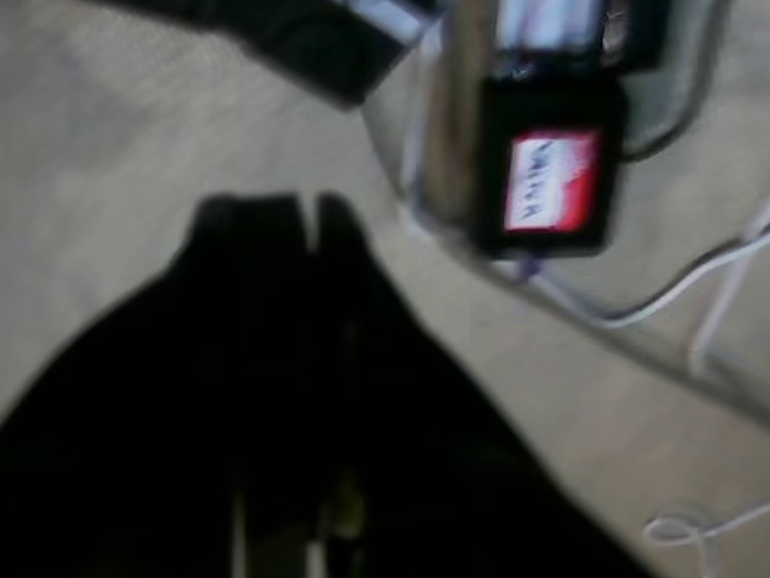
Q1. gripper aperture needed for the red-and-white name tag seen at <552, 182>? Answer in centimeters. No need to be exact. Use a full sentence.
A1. To grasp the red-and-white name tag seen at <552, 182>, the gripper must open about 6 cm.

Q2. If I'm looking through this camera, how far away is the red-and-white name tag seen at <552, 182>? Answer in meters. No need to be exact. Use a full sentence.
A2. The range from the camera to the red-and-white name tag seen at <552, 182> is 0.68 m.

